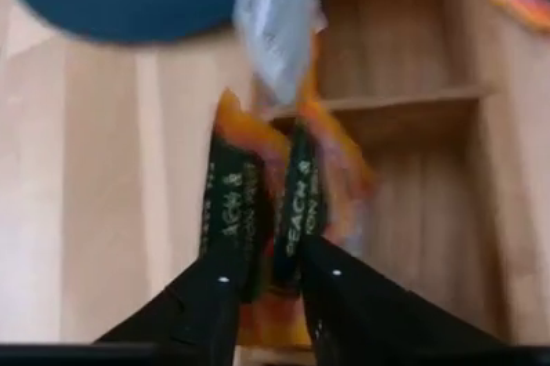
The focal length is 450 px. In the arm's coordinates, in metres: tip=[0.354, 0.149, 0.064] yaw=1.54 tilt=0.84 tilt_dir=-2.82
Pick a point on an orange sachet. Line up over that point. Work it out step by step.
Orange sachet: pixel (268, 203)
Spot straight below the gripper: (274, 256)
Offset right in the picture ≈ -0.001 m
Offset up in the picture ≈ 0.014 m
Picture right, in the arm's axes = (cos(yaw), sin(yaw)) = (cos(1.54), sin(1.54)) = (0.031, 1.000)
Picture up, in the arm's axes = (-sin(yaw), cos(yaw)) = (-1.000, 0.031)
Move = offset right * picture right + offset up * picture up = -0.001 * (0.031, 1.000) + 0.014 * (-1.000, 0.031) = (-0.014, -0.001) m
Target = tip + move = (0.354, 0.149) + (-0.014, -0.001) = (0.340, 0.148) m
Length of the move = sqrt((-0.014)^2 + (-0.001)^2) = 0.014 m
Lined up already (within 0.02 m)? 0.014 < 0.02, so yes
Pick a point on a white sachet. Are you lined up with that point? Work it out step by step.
White sachet: pixel (274, 2)
Spot straight below the gripper: (274, 256)
Offset right in the picture ≈ 0.003 m
Offset up in the picture ≈ 0.084 m
Picture right, in the arm's axes = (cos(yaw), sin(yaw)) = (cos(1.54), sin(1.54)) = (0.031, 1.000)
Picture up, in the arm's axes = (-sin(yaw), cos(yaw)) = (-1.000, 0.031)
Move = offset right * picture right + offset up * picture up = 0.003 * (0.031, 1.000) + 0.084 * (-1.000, 0.031) = (-0.084, 0.006) m
Target = tip + move = (0.354, 0.149) + (-0.084, 0.006) = (0.270, 0.155) m
Length of the move = sqrt((-0.084)^2 + 0.006^2) = 0.084 m
Lined up (within 0.02 m)? 0.084 >= 0.02, so no
